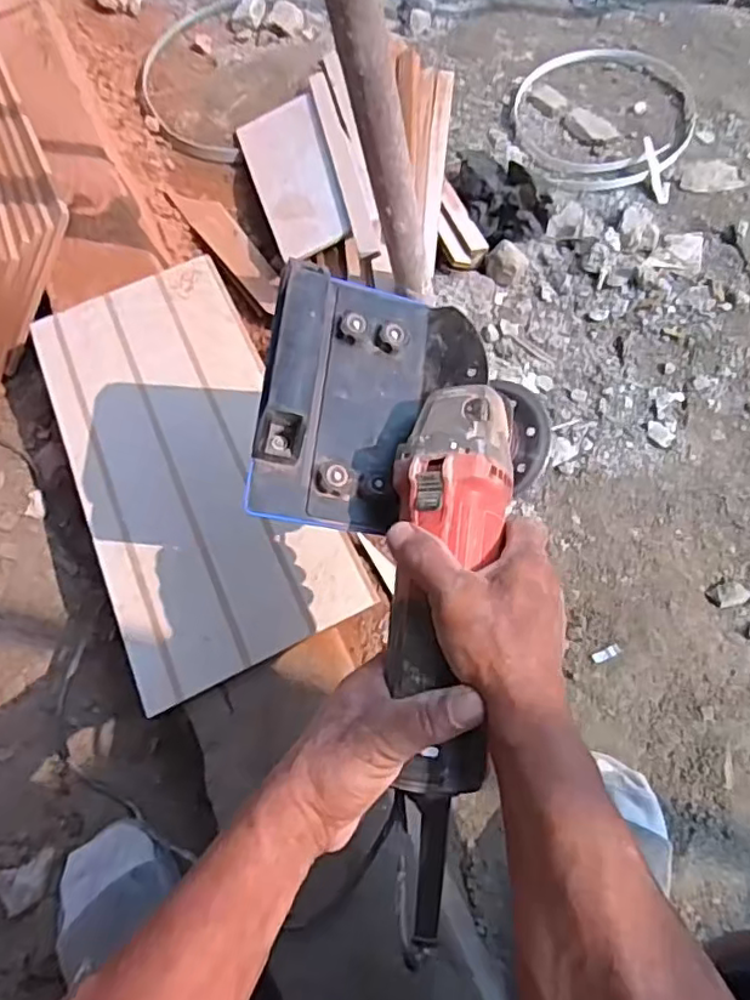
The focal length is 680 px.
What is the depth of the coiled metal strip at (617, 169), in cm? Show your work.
Edge pixels: (510, 125), (695, 125)
Actual size ≈ 28.7 cm
Apparent size = 695 - 510 = 185 px
Distance from the camera = focal length * actual size / apparent size = 680 * 28.7 / 185 = 105.5 cm
